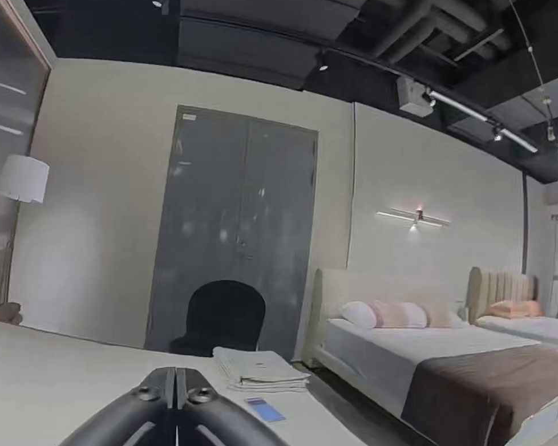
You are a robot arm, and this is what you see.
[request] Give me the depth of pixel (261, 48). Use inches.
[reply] About 105.7 in.
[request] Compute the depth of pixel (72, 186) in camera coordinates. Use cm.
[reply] Roughly 247.3 cm from the viewpoint.
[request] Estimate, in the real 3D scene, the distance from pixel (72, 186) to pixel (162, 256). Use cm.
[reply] Just about 105.9 cm.
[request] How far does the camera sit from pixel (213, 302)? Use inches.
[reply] Estimated at 78.5 in.
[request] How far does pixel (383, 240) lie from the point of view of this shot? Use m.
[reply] 3.476 m or so.
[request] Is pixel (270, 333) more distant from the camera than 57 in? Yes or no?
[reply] yes
